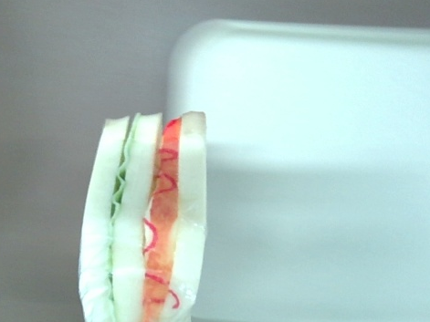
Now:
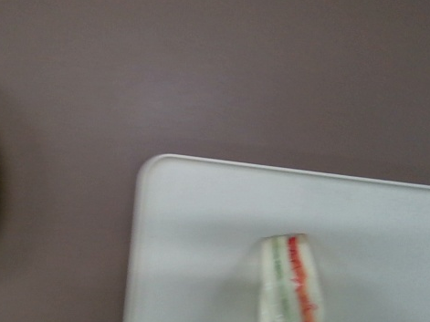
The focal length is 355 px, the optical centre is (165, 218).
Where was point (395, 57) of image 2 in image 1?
out of view
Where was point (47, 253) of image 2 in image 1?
[32, 198]
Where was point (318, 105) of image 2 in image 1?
out of view
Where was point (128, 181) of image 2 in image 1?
[148, 77]
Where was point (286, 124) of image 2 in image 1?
out of view
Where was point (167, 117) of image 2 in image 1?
out of view
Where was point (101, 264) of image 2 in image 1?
hidden
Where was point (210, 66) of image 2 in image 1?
out of view
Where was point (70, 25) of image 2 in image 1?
out of view
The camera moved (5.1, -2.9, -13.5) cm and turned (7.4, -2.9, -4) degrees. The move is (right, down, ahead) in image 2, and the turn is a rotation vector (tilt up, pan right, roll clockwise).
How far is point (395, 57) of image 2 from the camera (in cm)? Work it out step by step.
Same point in image 1: out of view, so can't triangulate
Estimated depth ≈ 35.2 cm
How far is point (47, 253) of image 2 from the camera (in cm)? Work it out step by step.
Same point in image 1: (32, 198)
Lens distortion: small
With the camera's turn undone = (32, 198) rotated by (-7.4, 2.9, 4) degrees = (52, 235)
Shift in y = 235 − 253 = -18 px
Pixels from centre = 235 − 218 = 17 px
Depth = (focal length × move down − pixels from centre × move ahead) ÷ shift = (355 × (-2.9) − 17 × (-13.5)) ÷ (-18) = (-1029.5 − (-229.5)) ÷ (-18) = -800 ÷ (-18) = 44.4 cm
